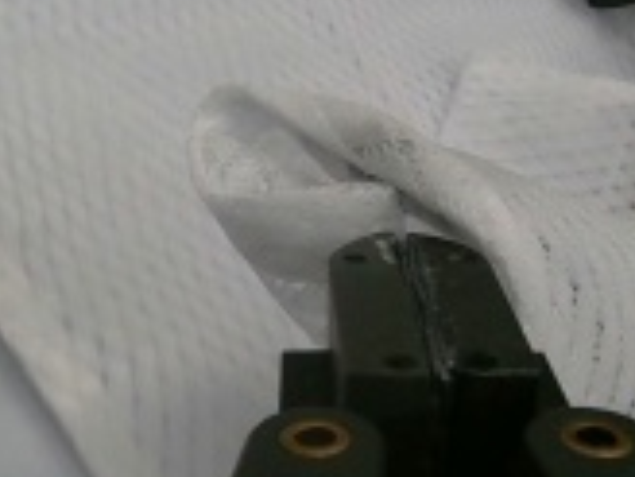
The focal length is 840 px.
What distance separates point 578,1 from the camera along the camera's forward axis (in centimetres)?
33.2

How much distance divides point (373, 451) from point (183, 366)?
0.358 ft

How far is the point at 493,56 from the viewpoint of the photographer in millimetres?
282

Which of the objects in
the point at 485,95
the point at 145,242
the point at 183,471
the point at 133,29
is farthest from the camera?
the point at 485,95

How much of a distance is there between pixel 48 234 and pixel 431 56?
0.471 feet

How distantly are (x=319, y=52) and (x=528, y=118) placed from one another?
0.067 m

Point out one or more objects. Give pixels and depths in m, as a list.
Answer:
- cloth (79, 122): 0.198 m

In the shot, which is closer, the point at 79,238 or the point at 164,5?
the point at 79,238

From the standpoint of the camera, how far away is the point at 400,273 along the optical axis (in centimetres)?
11.3

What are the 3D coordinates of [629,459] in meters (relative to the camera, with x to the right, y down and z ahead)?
(0.027, 0.019, 0.072)

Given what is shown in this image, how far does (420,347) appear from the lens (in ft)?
0.292

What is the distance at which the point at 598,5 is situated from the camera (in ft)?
1.069

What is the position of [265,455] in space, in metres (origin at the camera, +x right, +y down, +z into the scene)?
(-0.005, 0.019, 0.073)

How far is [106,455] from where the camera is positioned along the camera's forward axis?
160mm

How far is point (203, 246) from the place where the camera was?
19.5 centimetres

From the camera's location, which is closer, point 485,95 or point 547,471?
point 547,471

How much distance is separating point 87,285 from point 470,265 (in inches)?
3.66

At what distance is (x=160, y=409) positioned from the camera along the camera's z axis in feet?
0.557
